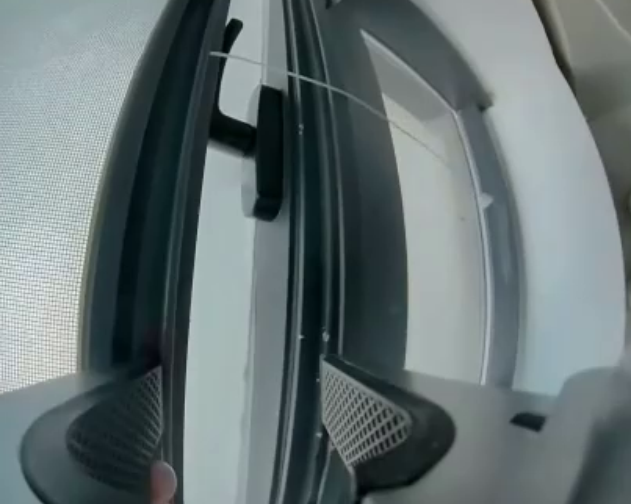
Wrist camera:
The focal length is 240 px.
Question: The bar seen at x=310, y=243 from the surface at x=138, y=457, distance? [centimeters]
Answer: around 13.9 centimeters

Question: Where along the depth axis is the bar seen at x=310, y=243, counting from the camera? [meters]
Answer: around 0.144 meters

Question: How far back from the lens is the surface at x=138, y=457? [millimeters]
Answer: around 58 millimeters

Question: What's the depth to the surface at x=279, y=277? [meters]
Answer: around 0.152 meters

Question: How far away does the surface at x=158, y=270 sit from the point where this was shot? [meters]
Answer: around 0.095 meters

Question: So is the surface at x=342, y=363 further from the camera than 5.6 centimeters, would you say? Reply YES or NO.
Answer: YES

